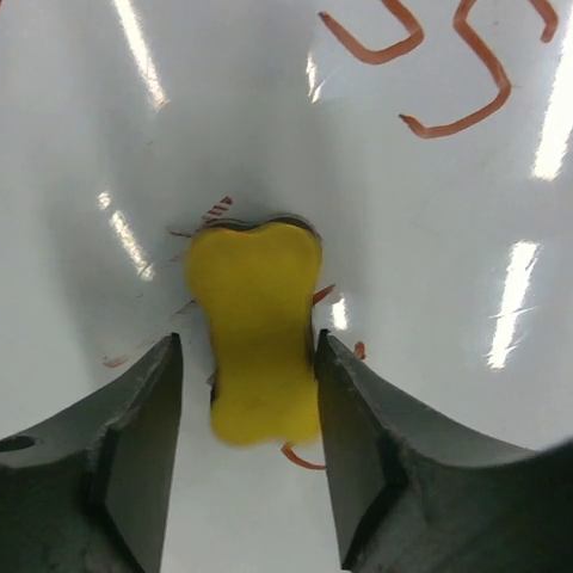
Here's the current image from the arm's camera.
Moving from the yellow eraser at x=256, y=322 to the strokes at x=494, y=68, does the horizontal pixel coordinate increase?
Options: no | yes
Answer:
yes
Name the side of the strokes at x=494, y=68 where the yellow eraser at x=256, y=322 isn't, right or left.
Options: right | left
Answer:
right
